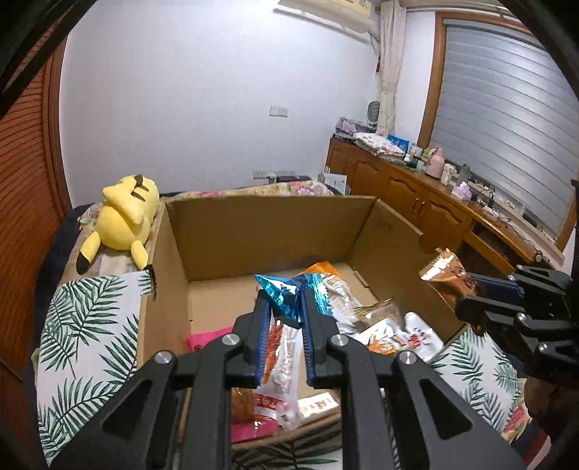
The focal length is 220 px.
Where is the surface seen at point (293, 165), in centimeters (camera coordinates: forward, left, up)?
(212.2, -5.9, 74.8)

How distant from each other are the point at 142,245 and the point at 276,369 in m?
0.73

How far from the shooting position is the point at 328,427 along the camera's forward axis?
159mm

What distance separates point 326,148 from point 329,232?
2062 mm

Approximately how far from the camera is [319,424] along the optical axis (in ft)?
0.53

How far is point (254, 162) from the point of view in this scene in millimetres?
1940

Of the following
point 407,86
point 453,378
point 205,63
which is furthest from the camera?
point 407,86

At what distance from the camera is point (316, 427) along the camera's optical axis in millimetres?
158

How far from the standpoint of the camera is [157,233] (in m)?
0.18

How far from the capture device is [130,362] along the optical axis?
0.17 m

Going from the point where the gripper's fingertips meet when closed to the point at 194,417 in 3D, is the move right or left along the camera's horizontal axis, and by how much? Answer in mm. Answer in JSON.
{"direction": "left", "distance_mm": 25}

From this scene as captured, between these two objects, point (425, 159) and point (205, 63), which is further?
point (425, 159)

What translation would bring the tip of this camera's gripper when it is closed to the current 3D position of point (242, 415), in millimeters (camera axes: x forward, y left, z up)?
(10, 38, -112)

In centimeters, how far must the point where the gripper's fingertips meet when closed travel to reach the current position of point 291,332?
12.2

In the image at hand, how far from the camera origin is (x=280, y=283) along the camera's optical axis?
120 millimetres

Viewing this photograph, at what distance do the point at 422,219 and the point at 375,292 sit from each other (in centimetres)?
126.4

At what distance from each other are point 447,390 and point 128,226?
82.9 centimetres

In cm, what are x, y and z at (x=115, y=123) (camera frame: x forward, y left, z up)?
(115.9, 134.9, 91.2)

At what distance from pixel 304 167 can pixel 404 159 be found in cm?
101.0

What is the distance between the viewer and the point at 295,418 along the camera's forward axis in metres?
0.15

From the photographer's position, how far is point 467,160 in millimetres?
1234

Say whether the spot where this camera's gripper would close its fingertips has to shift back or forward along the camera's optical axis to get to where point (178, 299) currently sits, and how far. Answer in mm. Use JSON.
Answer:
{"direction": "forward", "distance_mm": 78}

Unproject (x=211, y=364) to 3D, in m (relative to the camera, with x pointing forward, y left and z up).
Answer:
(0.064, 0.026, -0.042)

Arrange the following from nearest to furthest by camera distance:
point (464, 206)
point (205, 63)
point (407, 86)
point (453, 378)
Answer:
point (453, 378) → point (464, 206) → point (205, 63) → point (407, 86)

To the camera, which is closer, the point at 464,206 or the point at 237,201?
the point at 237,201

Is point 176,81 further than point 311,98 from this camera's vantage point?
No

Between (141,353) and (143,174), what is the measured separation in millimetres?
1935
